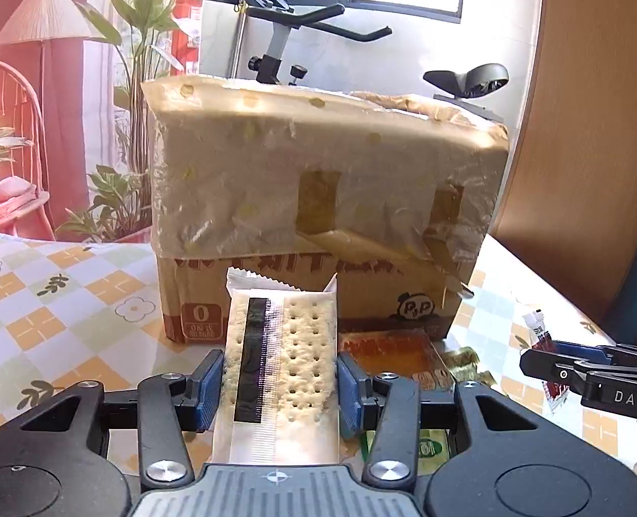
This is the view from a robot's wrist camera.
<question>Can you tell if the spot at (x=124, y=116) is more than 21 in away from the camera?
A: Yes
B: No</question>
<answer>A</answer>
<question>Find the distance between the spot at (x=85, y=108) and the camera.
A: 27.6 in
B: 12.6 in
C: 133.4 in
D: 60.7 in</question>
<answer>A</answer>
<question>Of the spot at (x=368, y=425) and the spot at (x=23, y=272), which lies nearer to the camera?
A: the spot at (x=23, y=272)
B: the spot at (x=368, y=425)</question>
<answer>B</answer>
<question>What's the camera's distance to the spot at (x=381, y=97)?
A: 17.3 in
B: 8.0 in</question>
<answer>A</answer>
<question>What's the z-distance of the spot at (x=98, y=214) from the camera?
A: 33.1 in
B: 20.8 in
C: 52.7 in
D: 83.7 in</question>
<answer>A</answer>
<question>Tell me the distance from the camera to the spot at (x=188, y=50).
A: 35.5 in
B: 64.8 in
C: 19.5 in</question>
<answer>A</answer>
